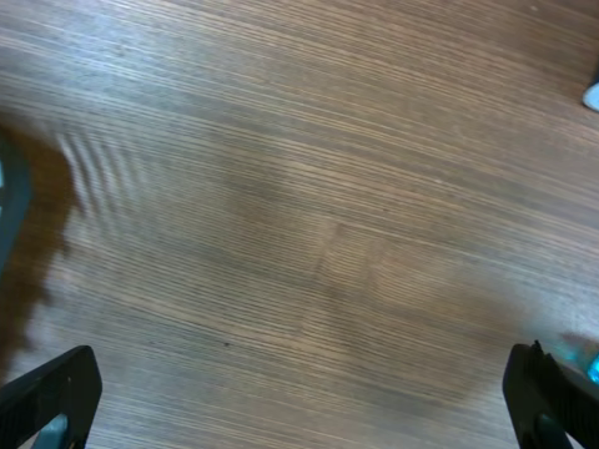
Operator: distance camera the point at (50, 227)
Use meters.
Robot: 0.273 m
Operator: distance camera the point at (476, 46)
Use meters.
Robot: 0.271 m
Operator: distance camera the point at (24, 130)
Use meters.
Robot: 0.268 m
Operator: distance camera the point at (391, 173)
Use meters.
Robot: 0.277 m
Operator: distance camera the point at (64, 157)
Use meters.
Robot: 0.270 m
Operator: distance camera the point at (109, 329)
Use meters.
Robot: 0.280 m
